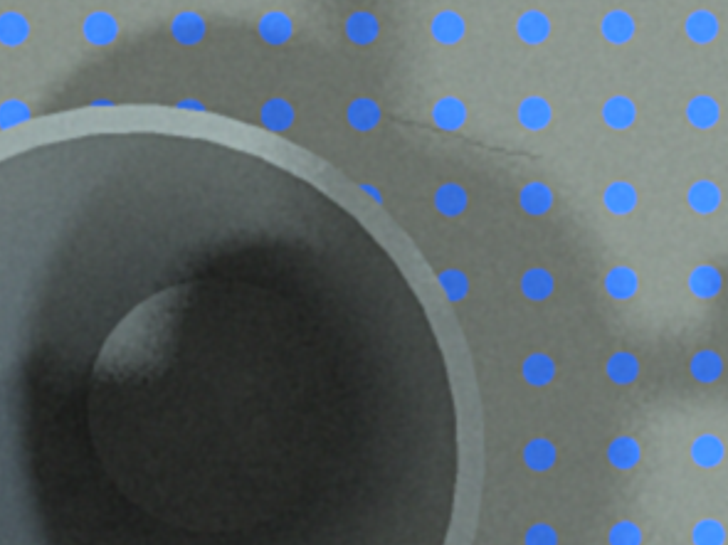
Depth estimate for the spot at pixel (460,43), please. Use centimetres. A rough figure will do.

22 cm

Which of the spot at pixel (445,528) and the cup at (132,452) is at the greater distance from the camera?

The cup at (132,452)

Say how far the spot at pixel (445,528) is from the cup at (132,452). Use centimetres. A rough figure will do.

10 cm

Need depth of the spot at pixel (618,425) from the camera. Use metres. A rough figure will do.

0.21 m

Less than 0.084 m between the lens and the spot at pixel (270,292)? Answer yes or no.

No

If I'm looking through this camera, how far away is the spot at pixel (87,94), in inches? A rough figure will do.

8 in

